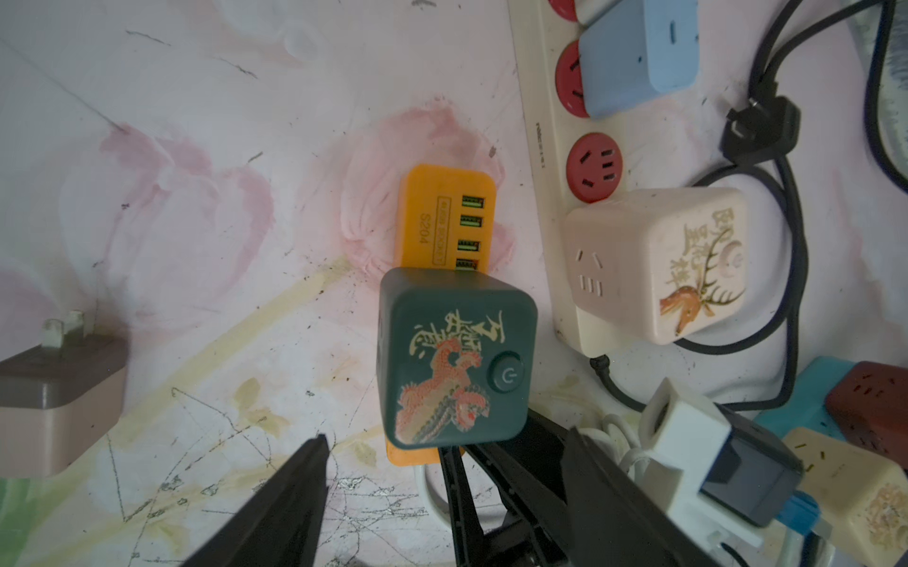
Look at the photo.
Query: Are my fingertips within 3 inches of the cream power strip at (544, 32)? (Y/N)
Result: N
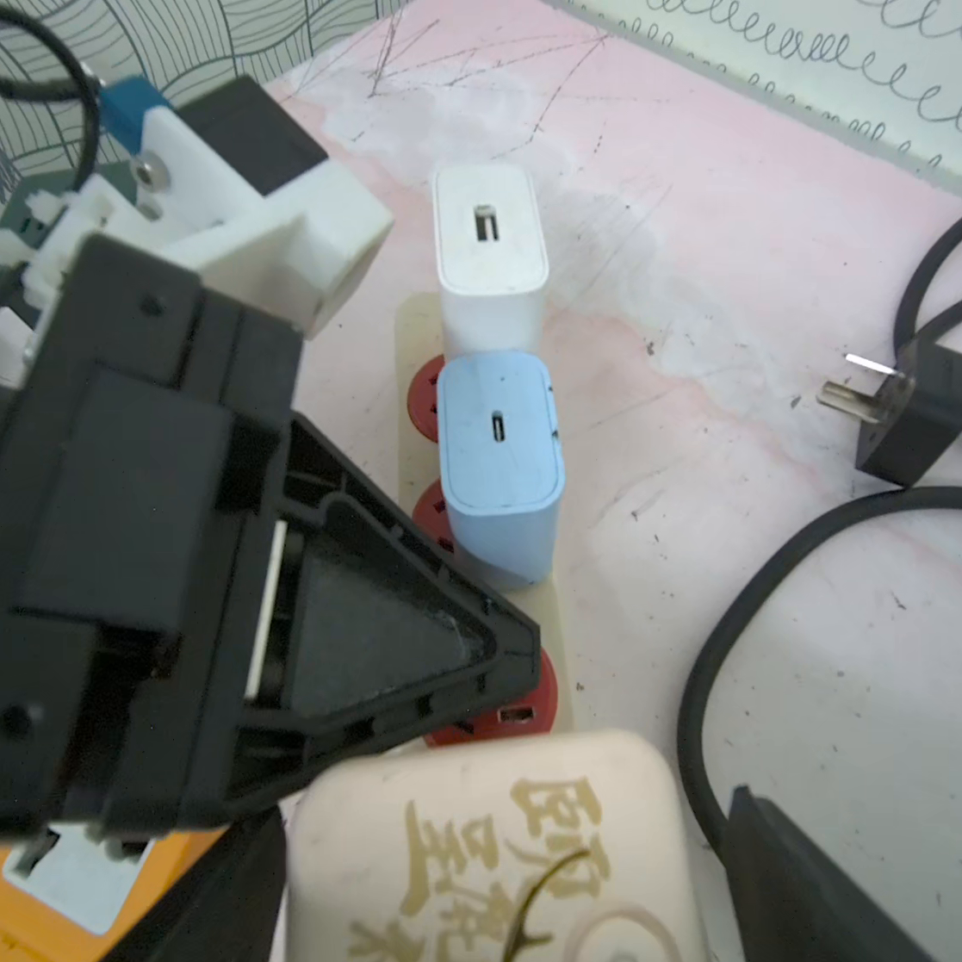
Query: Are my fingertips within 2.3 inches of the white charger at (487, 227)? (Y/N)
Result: N
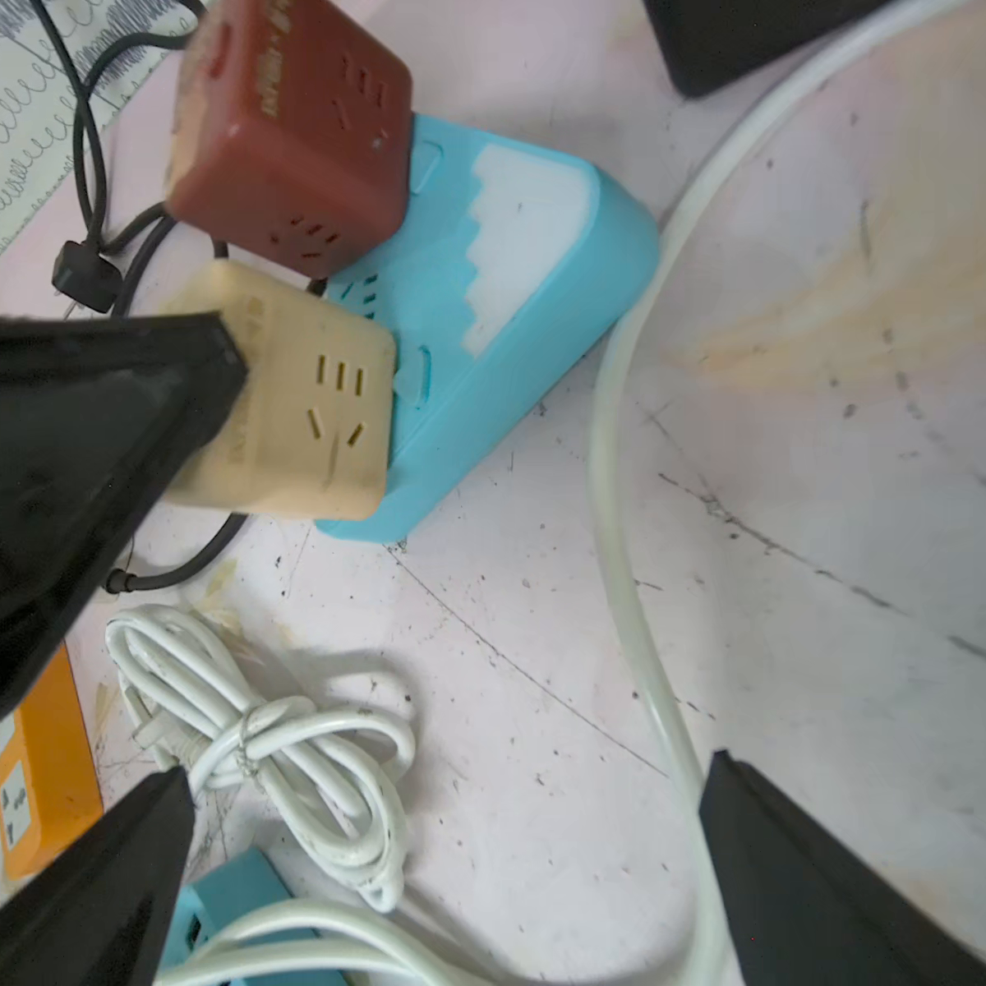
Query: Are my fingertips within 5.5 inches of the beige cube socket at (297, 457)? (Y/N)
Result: Y
